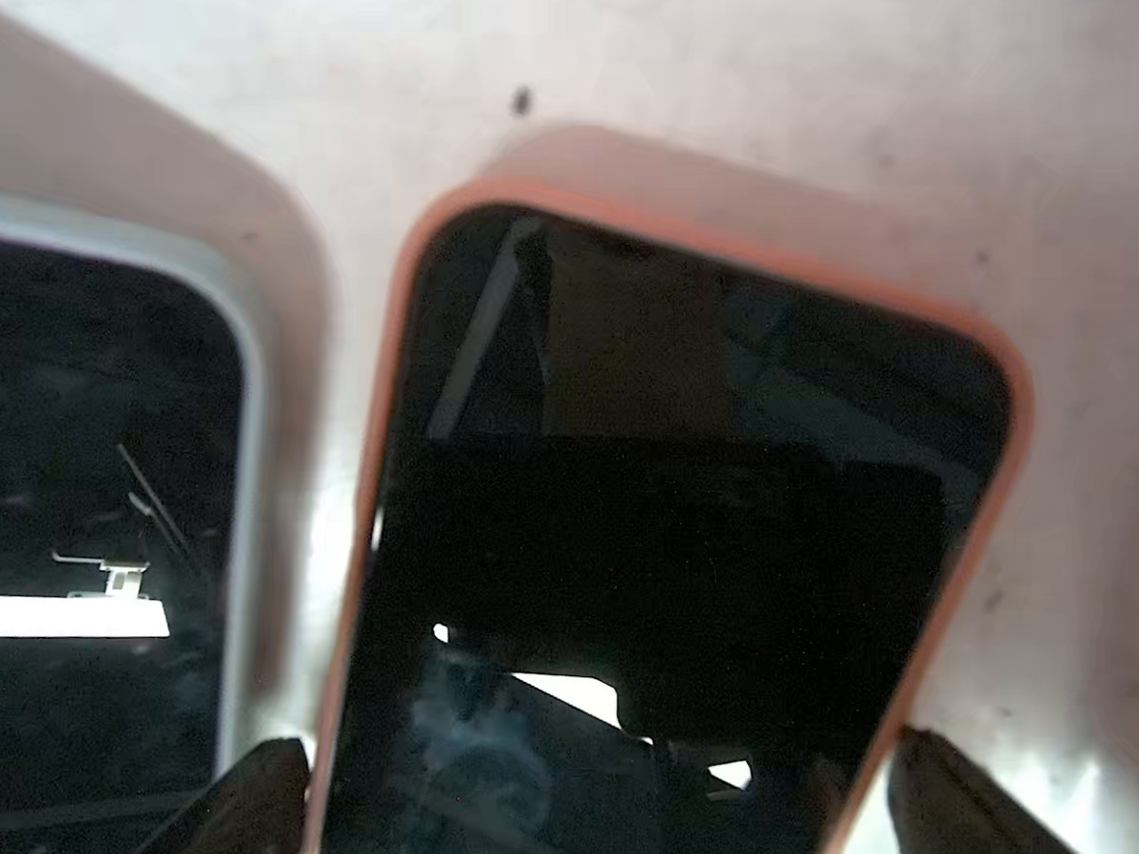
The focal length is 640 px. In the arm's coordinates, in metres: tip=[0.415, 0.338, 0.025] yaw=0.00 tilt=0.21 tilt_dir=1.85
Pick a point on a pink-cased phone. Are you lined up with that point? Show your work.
Pink-cased phone: at (630, 544)
Spot straight below the gripper: (595, 782)
Error right in the picture ≈ 0.005 m
Error up in the picture ≈ 0.036 m
Picture right, in the arm's axes = (cos(yaw), sin(yaw)) = (cos(0.00), sin(0.00)) = (1.000, 0.000)
Picture up, in the arm's axes = (-sin(yaw), cos(yaw)) = (0.000, 1.000)
Move = error right × picture right + error up × picture up = 0.005 × (1.000, 0.000) + 0.036 × (0.000, 1.000) = (0.005, 0.036) m
New position = tip + move = (0.415, 0.338) + (0.005, 0.036) = (0.420, 0.374) m
Distance to move = √(0.005² + 0.036²) = 0.036 m
Lined up (within 0.02 m)? 0.036 ≥ 0.02, so no
